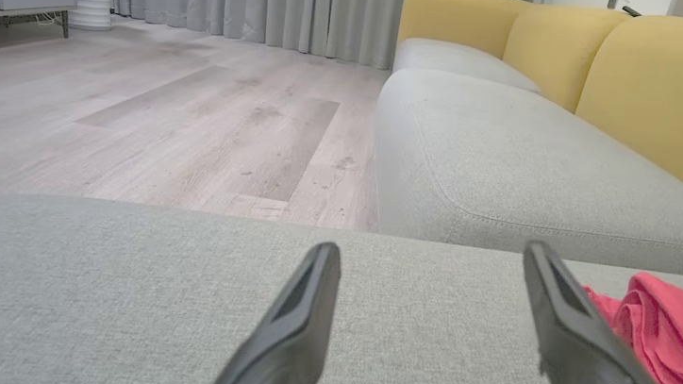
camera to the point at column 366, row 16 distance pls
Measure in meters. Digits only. 3.445
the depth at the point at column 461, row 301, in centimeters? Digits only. 30.3
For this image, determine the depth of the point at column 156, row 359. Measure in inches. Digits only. 9.3
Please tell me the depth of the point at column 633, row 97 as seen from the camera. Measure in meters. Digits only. 1.148
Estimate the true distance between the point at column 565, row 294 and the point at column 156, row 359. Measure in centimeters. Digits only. 21.1
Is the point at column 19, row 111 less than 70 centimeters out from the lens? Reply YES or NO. NO.
